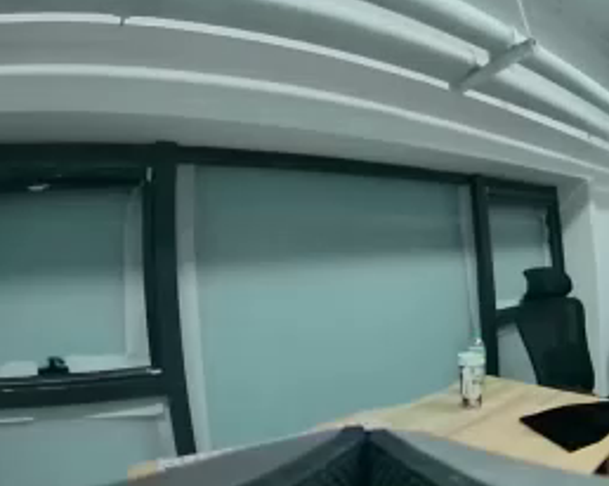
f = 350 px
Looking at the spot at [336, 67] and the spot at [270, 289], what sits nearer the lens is the spot at [336, 67].
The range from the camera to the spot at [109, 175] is 4.2 feet.
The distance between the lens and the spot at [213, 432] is 4.5 feet.
